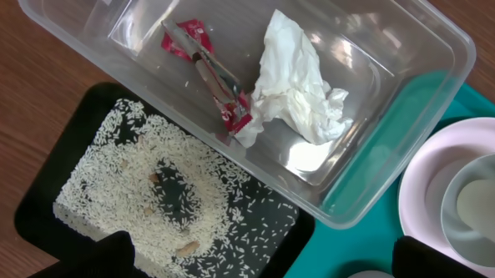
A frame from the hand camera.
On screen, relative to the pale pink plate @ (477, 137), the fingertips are lower.
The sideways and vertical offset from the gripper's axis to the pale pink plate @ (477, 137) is 9.7 inches to the right and 2.0 inches down.
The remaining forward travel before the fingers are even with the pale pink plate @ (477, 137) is 8.5 inches.
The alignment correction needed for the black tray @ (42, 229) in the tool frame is 10.2 inches to the left and 5.8 inches down.
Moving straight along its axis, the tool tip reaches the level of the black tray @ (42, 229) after 6.6 inches.
